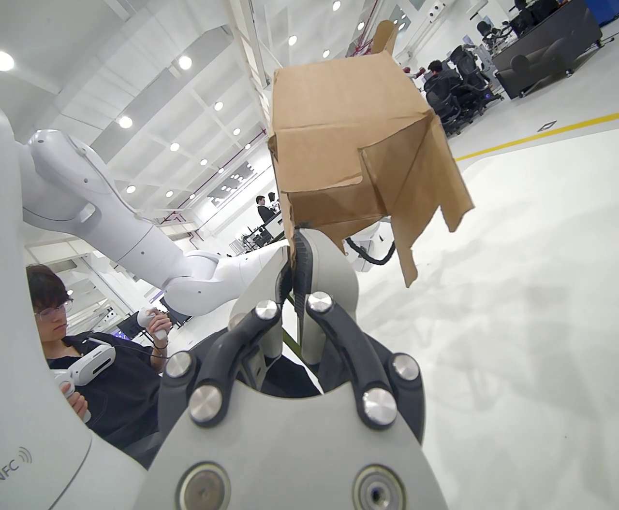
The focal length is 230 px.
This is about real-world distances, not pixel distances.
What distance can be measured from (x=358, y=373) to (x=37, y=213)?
0.467m

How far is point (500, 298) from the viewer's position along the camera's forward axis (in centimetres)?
25.1

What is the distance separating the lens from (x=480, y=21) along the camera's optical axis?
3.234m

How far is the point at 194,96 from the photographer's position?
441.5cm

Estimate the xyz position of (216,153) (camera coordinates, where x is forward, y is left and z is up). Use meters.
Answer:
(6.327, 2.174, 2.592)

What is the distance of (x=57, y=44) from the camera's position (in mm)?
2434

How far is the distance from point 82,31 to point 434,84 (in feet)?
15.732

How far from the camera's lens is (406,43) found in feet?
16.137

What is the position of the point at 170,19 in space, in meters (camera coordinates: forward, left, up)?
(2.886, 1.656, 3.077)

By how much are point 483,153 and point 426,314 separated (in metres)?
3.026

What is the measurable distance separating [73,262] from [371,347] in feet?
19.868

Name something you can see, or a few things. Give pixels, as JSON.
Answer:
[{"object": "carton", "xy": [338, 139]}]

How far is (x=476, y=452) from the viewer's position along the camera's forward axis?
0.165 meters

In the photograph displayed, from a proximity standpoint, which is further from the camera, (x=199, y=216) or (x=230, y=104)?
(x=199, y=216)

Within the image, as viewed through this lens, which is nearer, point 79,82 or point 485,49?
point 79,82

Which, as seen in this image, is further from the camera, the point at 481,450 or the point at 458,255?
the point at 458,255

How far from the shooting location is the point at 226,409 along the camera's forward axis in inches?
2.26

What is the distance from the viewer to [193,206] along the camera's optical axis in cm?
639.9
